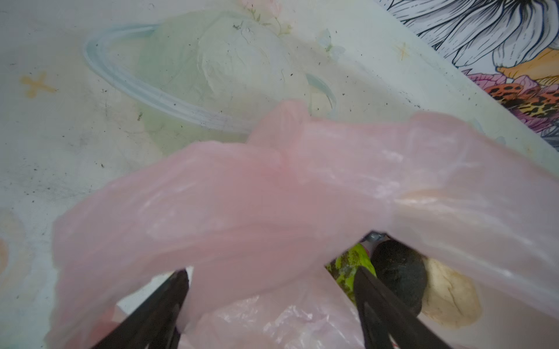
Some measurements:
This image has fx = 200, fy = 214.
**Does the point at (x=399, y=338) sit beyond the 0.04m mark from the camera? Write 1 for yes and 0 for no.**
1

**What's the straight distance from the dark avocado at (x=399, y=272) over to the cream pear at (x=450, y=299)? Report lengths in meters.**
Approx. 0.07m.

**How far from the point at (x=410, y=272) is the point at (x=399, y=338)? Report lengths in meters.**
Approx. 0.18m.

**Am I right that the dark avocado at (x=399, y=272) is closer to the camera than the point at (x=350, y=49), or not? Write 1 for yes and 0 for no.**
1

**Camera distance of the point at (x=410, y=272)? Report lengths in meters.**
Approx. 0.21m.

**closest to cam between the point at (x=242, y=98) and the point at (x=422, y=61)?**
The point at (x=242, y=98).

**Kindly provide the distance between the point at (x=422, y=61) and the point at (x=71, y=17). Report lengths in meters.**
Approx. 0.47m.

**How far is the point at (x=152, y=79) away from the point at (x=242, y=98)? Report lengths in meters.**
Approx. 0.09m.

